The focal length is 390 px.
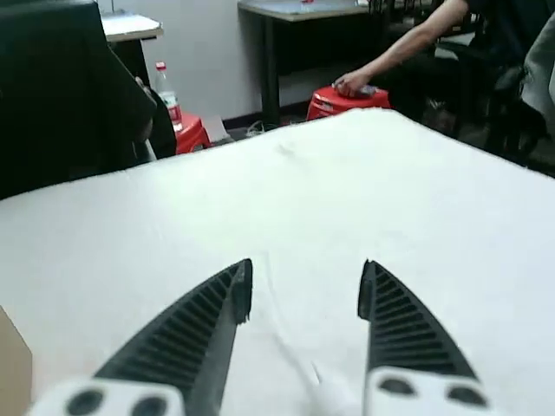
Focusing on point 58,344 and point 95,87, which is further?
point 95,87

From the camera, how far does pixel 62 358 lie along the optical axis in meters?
0.282

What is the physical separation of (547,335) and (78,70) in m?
0.568

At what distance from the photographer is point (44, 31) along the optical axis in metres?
0.473

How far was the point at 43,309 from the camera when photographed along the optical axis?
0.320m

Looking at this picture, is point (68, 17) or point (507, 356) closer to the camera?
point (507, 356)

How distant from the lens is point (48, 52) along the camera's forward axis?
48.6cm

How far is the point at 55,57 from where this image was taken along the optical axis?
0.493 m

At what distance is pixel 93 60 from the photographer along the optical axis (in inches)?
20.20

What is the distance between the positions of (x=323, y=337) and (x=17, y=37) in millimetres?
482

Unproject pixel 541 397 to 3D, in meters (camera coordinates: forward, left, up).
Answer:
(0.239, -0.165, -0.120)

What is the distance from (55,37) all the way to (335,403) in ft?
1.652

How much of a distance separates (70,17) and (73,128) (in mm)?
147

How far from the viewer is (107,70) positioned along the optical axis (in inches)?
20.83

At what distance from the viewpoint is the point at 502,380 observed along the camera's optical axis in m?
0.251

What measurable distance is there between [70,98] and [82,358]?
1.236 feet

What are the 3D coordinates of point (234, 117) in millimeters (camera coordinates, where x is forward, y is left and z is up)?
(2239, 216, 480)

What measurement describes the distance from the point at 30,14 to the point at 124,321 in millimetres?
389

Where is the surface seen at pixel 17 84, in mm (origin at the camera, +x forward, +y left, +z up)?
(493, 319, 146)

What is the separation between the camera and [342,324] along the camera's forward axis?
292 mm

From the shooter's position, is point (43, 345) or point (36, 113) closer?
point (43, 345)
